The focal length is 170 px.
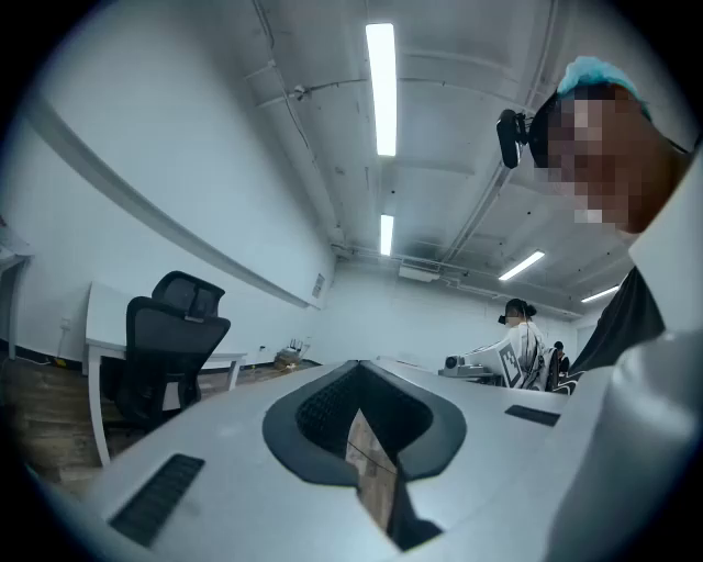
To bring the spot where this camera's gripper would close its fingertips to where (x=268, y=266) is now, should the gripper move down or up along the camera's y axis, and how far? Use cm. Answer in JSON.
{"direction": "up", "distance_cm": 25.1}

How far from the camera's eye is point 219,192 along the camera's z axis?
1221 millimetres

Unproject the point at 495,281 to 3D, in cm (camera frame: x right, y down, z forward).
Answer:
(357.0, 3.0, 341.3)

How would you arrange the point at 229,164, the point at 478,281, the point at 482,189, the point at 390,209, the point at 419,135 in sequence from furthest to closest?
the point at 478,281 > the point at 390,209 > the point at 482,189 > the point at 419,135 > the point at 229,164

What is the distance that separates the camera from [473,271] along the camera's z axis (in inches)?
121.76

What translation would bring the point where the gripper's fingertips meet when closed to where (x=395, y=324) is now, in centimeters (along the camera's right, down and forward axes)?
(101.6, 101.1, 374.9)

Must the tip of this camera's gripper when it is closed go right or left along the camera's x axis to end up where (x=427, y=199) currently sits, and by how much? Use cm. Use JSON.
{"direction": "right", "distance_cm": 119.1}

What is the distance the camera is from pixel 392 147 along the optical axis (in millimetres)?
1315

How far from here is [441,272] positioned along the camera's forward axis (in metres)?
3.522

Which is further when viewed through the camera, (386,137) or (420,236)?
(420,236)

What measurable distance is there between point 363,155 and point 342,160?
0.324m

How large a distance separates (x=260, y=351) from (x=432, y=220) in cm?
376.9

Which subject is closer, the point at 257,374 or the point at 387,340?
the point at 257,374

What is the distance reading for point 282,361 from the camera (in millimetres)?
2801

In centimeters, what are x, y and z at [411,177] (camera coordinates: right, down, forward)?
(84.5, -151.0, 212.4)

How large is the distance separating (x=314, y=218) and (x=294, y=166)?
1.055 m

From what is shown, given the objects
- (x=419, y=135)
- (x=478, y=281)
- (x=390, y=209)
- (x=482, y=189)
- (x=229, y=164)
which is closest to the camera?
(x=229, y=164)

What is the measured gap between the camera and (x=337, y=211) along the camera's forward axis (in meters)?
2.899

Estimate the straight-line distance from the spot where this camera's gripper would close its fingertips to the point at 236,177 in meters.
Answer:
2.058

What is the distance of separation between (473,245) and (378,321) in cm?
280.6

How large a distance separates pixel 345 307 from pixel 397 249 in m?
1.934

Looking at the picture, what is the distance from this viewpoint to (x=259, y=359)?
2.410 metres

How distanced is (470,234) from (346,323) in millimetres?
3357

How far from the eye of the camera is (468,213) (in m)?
2.359

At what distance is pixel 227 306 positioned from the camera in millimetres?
1722

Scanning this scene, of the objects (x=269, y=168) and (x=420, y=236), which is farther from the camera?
(x=420, y=236)

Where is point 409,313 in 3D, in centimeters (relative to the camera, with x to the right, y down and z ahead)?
(135.9, 80.9, 389.4)
